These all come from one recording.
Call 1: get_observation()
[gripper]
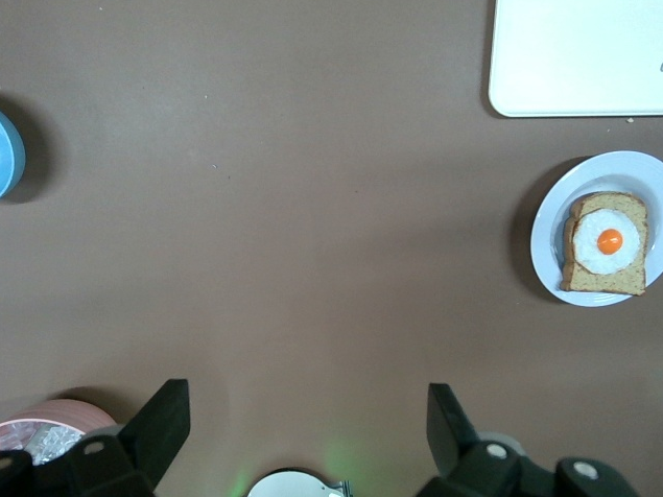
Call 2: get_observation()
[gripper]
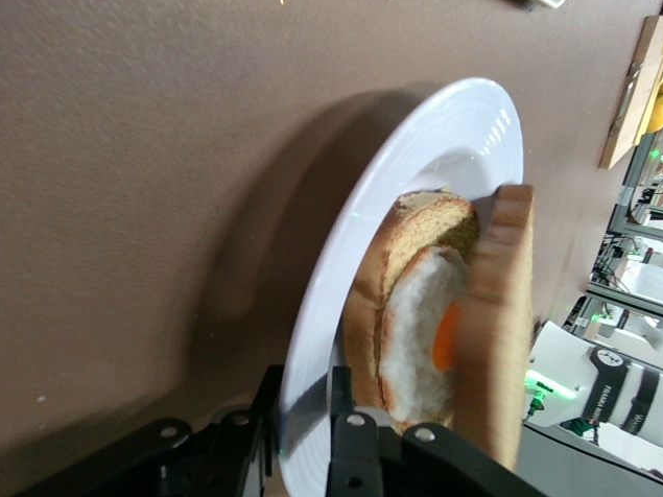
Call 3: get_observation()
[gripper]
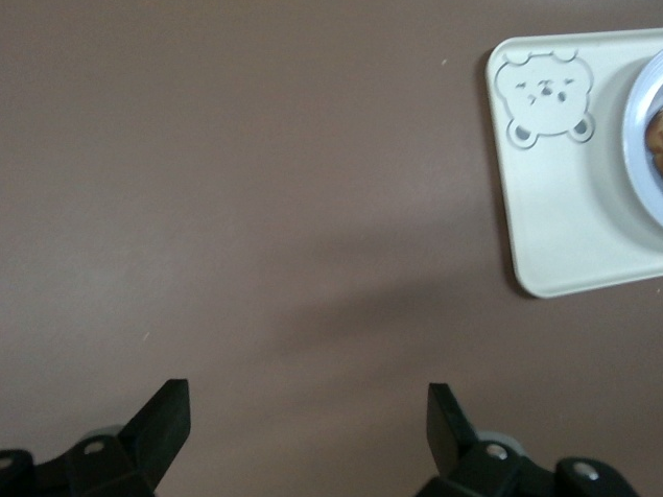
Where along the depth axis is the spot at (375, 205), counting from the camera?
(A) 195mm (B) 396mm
(B)
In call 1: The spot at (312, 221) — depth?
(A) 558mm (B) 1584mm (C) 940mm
(A)
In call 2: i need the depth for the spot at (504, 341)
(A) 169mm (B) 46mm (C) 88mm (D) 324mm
(A)
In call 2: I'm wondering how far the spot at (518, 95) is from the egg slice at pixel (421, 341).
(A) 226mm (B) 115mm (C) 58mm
(A)
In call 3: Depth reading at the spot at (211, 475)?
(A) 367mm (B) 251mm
(A)
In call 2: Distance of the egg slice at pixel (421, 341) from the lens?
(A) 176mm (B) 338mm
(A)
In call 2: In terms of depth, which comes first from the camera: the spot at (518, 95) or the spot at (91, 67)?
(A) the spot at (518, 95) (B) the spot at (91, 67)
(B)
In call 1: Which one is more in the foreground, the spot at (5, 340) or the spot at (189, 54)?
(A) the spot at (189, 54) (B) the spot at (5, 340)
(A)
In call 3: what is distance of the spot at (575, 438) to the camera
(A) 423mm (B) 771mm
(A)
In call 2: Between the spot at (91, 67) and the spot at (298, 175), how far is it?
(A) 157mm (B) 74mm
(B)
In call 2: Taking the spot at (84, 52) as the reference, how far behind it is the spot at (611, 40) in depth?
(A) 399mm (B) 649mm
(A)
